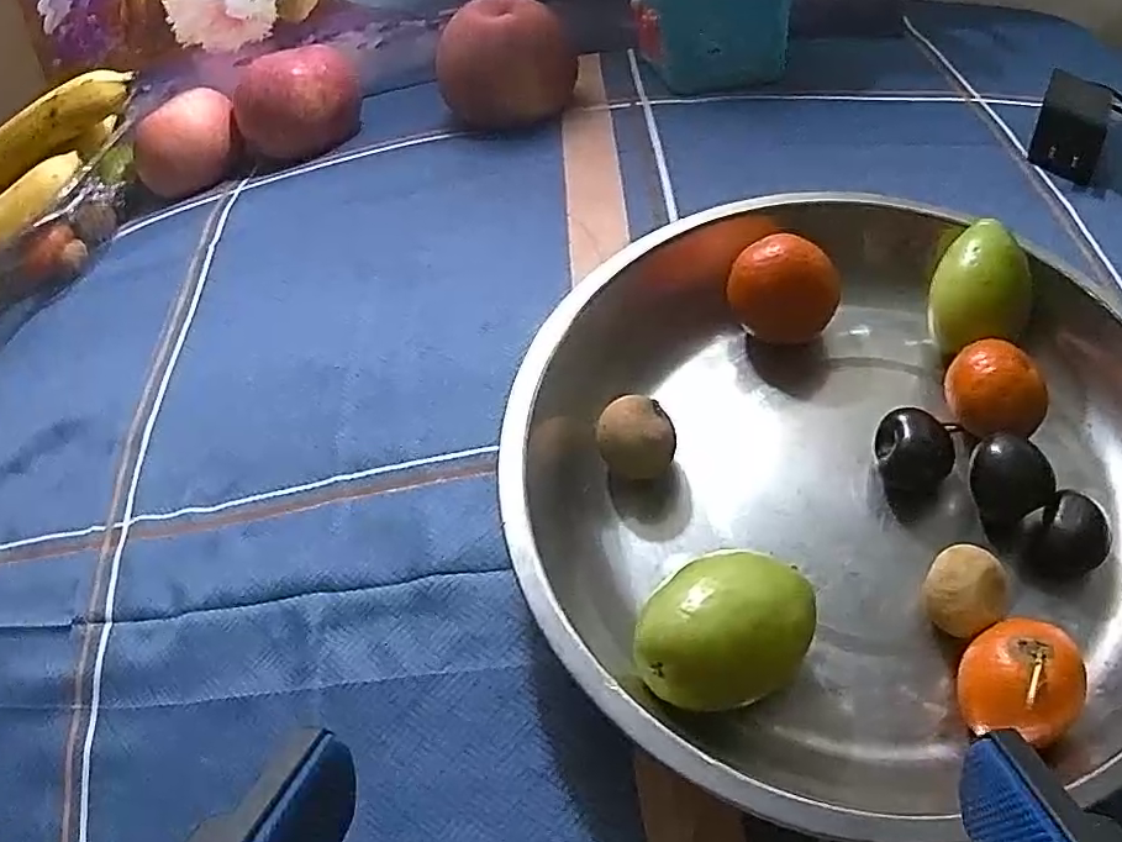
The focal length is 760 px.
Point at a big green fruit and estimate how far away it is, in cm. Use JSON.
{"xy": [727, 630], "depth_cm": 17.6}
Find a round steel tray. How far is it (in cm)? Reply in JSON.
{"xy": [857, 752], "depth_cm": 19.6}
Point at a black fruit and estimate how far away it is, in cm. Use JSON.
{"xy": [1009, 468], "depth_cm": 21.5}
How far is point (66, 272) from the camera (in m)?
0.34
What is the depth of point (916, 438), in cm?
22.3
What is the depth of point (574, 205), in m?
0.32
